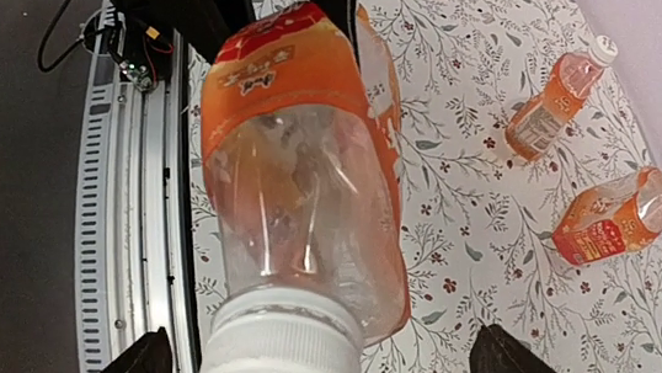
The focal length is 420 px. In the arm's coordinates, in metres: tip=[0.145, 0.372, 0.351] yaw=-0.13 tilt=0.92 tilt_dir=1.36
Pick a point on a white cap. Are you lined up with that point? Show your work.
White cap: pixel (284, 345)
Where the gripper would land if lowered vertically: (321, 353)
Error right in the image ~ -0.009 m
Error up in the image ~ 0.003 m
Image right, in the arm's axes = (cos(yaw), sin(yaw)) = (cos(-0.13), sin(-0.13)) = (0.992, -0.130)
Image up, in the arm's axes = (-sin(yaw), cos(yaw)) = (0.130, 0.992)
Move = error right * image right + error up * image up = -0.009 * (0.992, -0.130) + 0.003 * (0.130, 0.992) = (-0.009, 0.004) m
Goal = tip + move = (0.145, 0.372) + (-0.009, 0.004) = (0.136, 0.376) m
Length of the move = sqrt((-0.009)**2 + 0.004**2) = 0.010 m
Lined up (within 0.02 m)? 0.010 < 0.02, so yes
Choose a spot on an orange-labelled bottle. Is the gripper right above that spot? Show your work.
Orange-labelled bottle: pixel (618, 216)
Where the gripper would land if lowered vertically: (321, 353)
Error right in the image ~ 0.331 m
Error up in the image ~ 0.087 m
Image right, in the arm's axes = (cos(yaw), sin(yaw)) = (cos(-0.13), sin(-0.13)) = (0.992, -0.130)
Image up, in the arm's axes = (-sin(yaw), cos(yaw)) = (0.130, 0.992)
Move = error right * image right + error up * image up = 0.331 * (0.992, -0.130) + 0.087 * (0.130, 0.992) = (0.340, 0.043) m
Goal = tip + move = (0.145, 0.372) + (0.340, 0.043) = (0.485, 0.415) m
Length of the move = sqrt(0.340**2 + 0.043**2) = 0.343 m
Lined up (within 0.02 m)? 0.343 >= 0.02, so no
